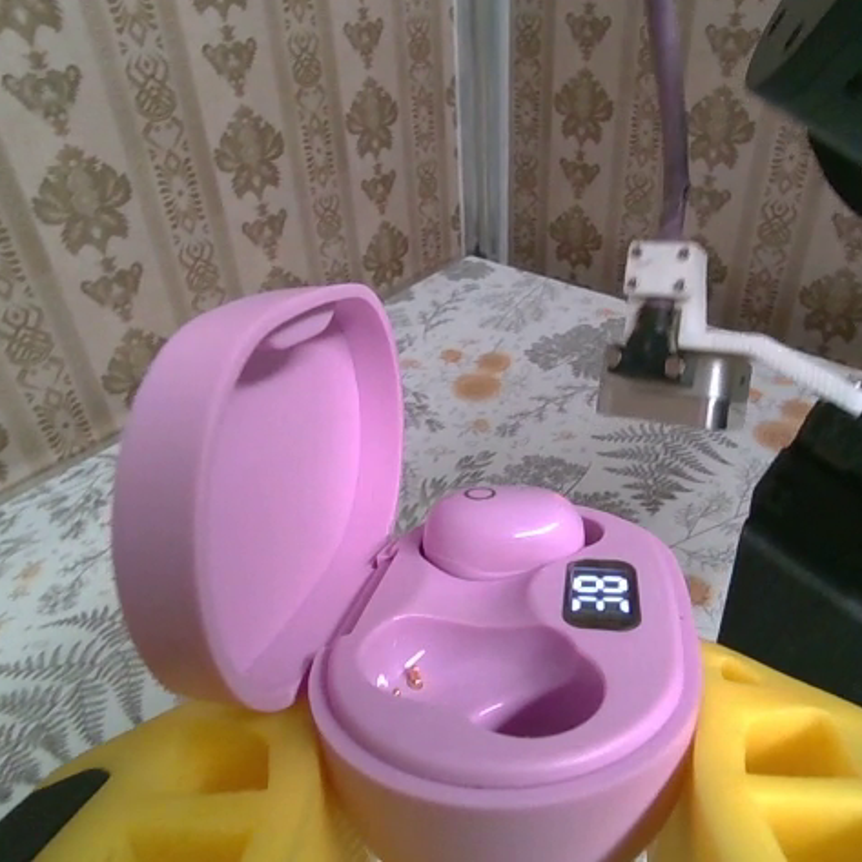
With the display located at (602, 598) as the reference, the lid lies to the left in the picture.
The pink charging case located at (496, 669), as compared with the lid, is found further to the right in the image.
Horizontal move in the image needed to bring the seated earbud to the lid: left.
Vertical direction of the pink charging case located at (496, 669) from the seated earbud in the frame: down
